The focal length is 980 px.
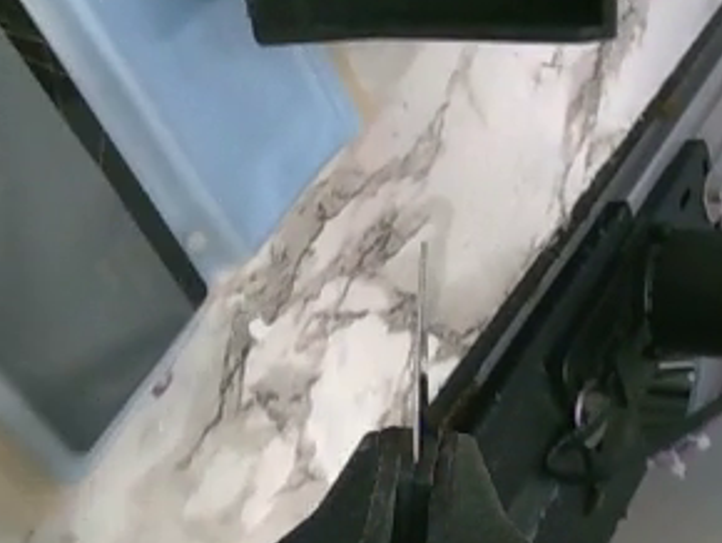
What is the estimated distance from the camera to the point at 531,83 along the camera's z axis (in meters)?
0.390

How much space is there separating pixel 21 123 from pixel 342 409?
138 mm

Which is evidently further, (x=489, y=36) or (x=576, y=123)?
(x=576, y=123)

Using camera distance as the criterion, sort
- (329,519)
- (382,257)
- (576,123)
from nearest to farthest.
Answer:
(329,519), (382,257), (576,123)

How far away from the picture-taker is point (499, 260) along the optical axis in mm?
376

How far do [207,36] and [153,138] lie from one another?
1.22 inches

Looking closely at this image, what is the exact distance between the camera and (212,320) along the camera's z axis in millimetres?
262

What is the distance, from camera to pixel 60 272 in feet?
0.690

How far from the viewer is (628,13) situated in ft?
1.509

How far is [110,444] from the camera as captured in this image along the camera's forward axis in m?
0.238

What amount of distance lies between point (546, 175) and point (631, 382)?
11.5 centimetres

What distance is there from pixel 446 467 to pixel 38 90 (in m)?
0.129

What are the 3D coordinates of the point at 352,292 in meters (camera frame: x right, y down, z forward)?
(-0.002, 0.007, 0.306)

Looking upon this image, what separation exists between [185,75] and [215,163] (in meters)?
0.022

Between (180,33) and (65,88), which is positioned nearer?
(65,88)

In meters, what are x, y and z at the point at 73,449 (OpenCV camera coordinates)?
(-0.060, 0.038, 0.211)

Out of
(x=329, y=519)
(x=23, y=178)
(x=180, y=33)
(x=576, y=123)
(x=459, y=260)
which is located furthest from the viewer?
(x=576, y=123)

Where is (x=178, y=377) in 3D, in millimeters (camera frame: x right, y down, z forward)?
(-46, 27, 253)

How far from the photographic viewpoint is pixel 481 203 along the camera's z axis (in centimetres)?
36.4

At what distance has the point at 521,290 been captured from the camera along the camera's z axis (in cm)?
38.9

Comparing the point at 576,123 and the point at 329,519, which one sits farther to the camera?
the point at 576,123

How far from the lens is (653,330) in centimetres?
45.2

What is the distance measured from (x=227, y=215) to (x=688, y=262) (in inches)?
10.46
